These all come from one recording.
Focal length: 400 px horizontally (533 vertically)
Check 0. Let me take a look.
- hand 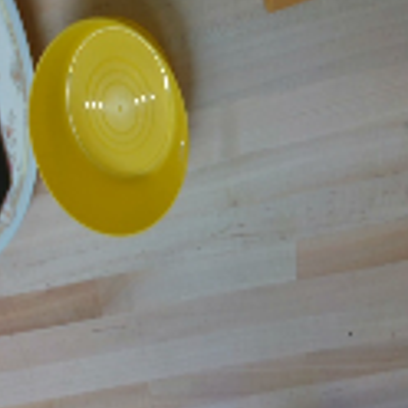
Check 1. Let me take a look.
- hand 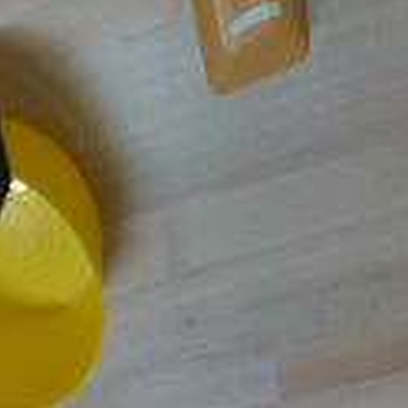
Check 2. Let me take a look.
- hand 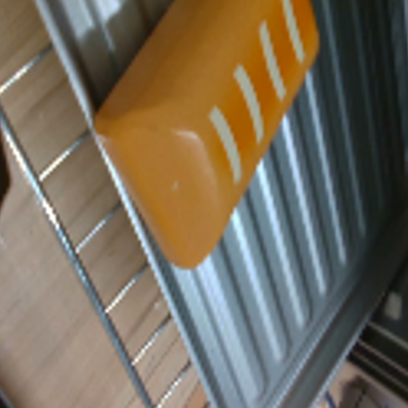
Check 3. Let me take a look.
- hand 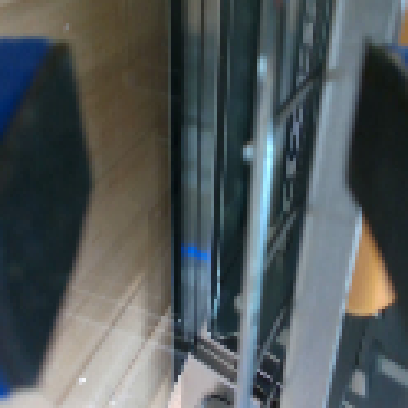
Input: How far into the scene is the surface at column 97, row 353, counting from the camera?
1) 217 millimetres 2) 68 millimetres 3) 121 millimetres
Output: 1) 217 millimetres
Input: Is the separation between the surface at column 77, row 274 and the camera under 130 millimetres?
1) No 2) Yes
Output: 1) No
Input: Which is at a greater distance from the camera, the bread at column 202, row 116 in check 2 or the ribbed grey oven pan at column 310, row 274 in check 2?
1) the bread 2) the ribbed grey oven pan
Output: 2) the ribbed grey oven pan
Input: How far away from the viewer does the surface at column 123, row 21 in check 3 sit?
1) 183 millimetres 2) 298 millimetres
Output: 1) 183 millimetres
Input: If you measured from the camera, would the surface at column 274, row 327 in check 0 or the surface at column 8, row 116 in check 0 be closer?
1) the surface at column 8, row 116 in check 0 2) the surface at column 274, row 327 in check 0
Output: 1) the surface at column 8, row 116 in check 0
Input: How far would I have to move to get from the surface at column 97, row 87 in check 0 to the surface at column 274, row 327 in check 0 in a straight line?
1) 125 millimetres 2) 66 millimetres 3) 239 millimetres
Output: 3) 239 millimetres
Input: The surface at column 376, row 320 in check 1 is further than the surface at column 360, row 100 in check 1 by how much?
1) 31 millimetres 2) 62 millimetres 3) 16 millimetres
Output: 2) 62 millimetres
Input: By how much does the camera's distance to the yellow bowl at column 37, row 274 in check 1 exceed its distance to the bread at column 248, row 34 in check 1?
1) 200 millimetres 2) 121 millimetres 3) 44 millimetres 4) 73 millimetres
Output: 4) 73 millimetres
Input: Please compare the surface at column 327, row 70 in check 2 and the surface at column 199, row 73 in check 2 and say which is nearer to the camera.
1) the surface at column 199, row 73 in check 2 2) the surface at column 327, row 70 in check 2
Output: 1) the surface at column 199, row 73 in check 2
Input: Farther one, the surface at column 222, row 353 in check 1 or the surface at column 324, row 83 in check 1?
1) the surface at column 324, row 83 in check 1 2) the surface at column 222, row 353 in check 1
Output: 2) the surface at column 222, row 353 in check 1
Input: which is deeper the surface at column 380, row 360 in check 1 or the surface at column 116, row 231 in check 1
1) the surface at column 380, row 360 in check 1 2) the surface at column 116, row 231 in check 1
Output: 1) the surface at column 380, row 360 in check 1
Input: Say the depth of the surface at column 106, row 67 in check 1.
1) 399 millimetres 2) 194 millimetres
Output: 2) 194 millimetres
